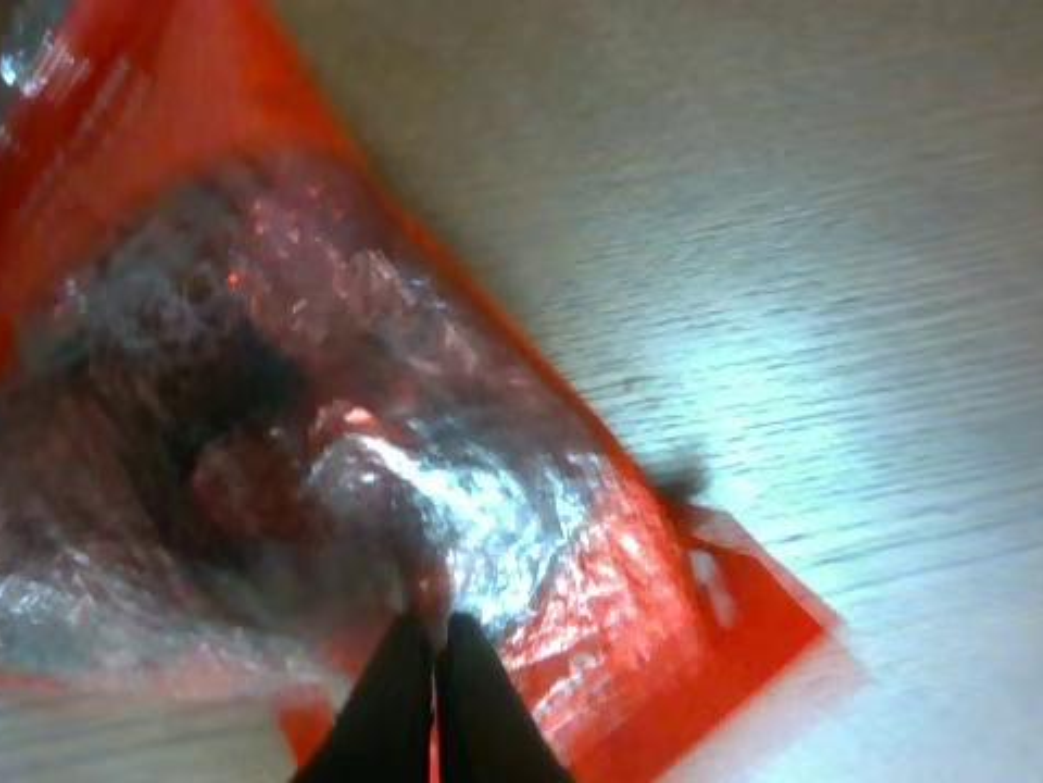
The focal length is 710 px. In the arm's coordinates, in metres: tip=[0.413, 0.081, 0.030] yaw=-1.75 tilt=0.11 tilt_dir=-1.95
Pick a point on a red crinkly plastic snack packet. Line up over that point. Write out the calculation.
Red crinkly plastic snack packet: pixel (192, 436)
Where the gripper would land: (413, 533)
Offset right in the picture ≈ -0.036 m
Offset up in the picture ≈ 0.016 m
Picture right, in the arm's axes = (cos(yaw), sin(yaw)) = (cos(-1.75), sin(-1.75)) = (-0.178, -0.984)
Picture up, in the arm's axes = (-sin(yaw), cos(yaw)) = (0.984, -0.178)
Move = offset right * picture right + offset up * picture up = -0.036 * (-0.178, -0.984) + 0.016 * (0.984, -0.178) = (0.022, 0.033) m
Goal = tip + move = (0.413, 0.081) + (0.022, 0.033) = (0.435, 0.114) m
Distance to move = sqrt(0.022^2 + 0.033^2) = 0.040 m
Lined up before moving (within 0.02 m)? 0.040 >= 0.02, so no
